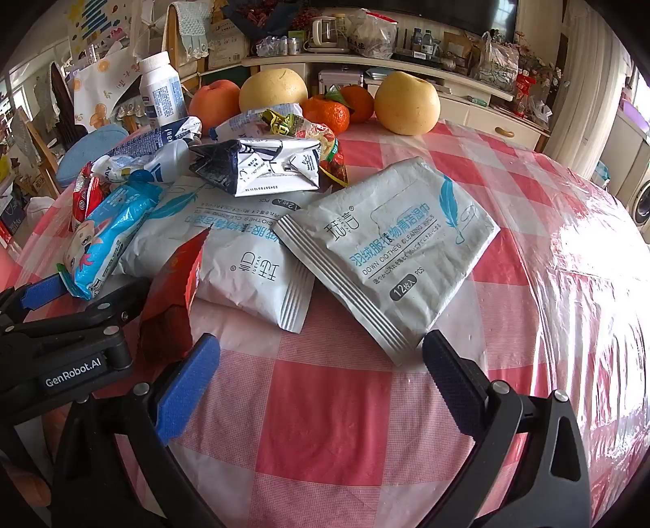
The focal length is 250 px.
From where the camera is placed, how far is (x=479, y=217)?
0.152m

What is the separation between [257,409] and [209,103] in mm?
304

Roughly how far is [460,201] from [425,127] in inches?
5.46

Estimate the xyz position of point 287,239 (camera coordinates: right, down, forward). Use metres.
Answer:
(-0.018, -0.013, 0.131)

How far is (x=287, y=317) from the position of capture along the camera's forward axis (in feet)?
0.386

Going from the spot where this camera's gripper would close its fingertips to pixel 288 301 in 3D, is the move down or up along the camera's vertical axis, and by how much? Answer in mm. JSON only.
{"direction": "up", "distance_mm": 19}

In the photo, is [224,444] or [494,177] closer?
[224,444]

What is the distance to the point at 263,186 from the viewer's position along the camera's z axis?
12.2 cm

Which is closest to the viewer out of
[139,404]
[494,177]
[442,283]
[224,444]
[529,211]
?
[139,404]

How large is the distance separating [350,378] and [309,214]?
3.43 inches

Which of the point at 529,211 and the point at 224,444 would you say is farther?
the point at 529,211

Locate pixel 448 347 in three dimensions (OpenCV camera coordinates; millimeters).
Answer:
(52, 34, 88)

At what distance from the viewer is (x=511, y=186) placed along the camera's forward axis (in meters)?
0.204

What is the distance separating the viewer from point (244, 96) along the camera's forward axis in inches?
8.69

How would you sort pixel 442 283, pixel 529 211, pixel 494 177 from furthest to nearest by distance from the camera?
pixel 494 177 → pixel 529 211 → pixel 442 283

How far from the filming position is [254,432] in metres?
0.089

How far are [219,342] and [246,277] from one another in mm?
37

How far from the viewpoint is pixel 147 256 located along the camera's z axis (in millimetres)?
122

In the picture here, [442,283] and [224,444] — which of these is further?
[442,283]

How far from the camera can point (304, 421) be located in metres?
0.093

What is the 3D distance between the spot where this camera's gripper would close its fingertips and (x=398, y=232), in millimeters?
70

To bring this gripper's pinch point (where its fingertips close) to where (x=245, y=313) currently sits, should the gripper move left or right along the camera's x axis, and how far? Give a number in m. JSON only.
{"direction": "left", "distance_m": 0.041}

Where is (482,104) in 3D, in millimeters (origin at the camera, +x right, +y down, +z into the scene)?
(866, -858, 915)

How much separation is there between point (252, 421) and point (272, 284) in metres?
0.067

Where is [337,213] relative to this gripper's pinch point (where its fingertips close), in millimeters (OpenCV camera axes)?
(8, -65, 6)

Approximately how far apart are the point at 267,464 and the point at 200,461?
33 millimetres

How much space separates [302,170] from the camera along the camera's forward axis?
0.135m
